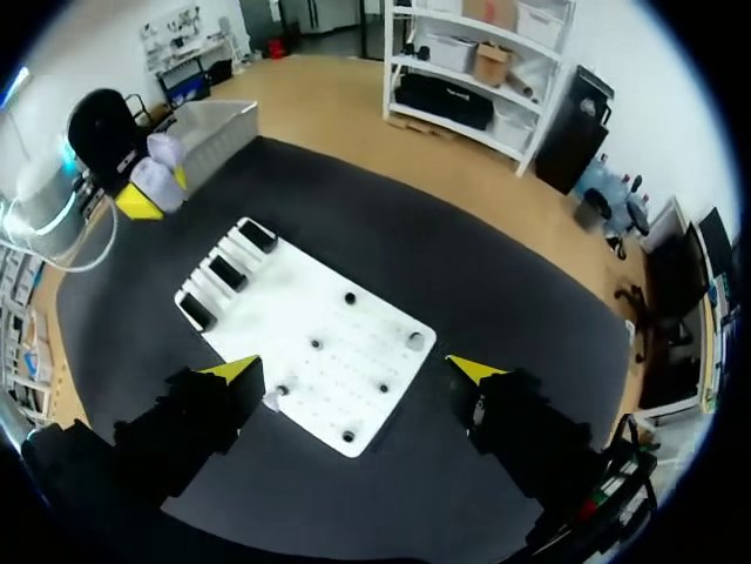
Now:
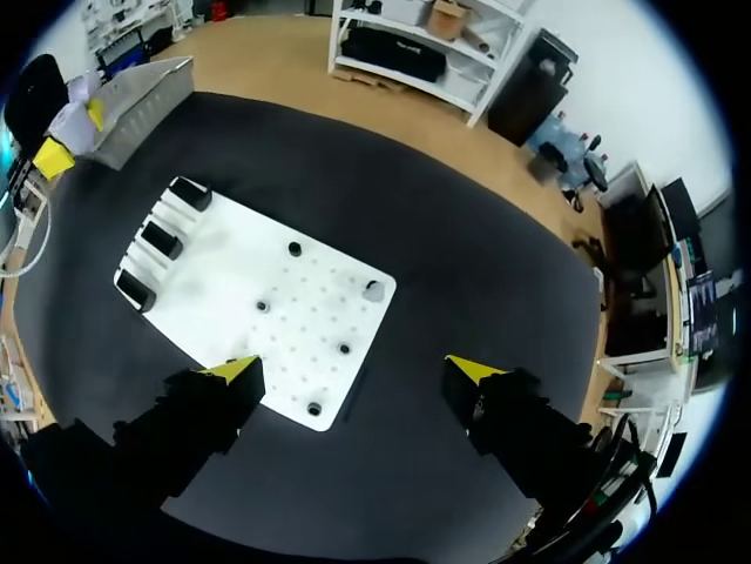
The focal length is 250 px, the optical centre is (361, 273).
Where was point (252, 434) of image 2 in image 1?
[287, 454]
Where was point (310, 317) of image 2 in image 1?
[356, 358]
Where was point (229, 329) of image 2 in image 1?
[283, 359]
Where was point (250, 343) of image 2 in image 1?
[301, 374]
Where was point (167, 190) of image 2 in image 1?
[234, 229]
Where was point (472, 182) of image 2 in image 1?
[512, 241]
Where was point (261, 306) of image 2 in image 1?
[315, 344]
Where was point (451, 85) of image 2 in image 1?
[499, 132]
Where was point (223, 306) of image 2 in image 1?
[280, 339]
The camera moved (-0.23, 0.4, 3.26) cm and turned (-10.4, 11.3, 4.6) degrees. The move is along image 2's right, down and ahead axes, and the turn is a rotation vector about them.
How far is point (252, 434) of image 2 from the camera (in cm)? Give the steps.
Match in image 1: (287, 454)
Lens distortion: too large to triangulate
Depth by eye ~ 18.2 cm
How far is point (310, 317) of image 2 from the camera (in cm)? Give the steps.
Match in image 1: (356, 358)
Lens distortion: small
Without the rotation = (356, 358) rotated by (10.4, -11.3, -4.6) degrees = (312, 313)
Shift in y = 313 - 317 = -4 px, too small to triangulate
Depth by eye ~ 21.6 cm
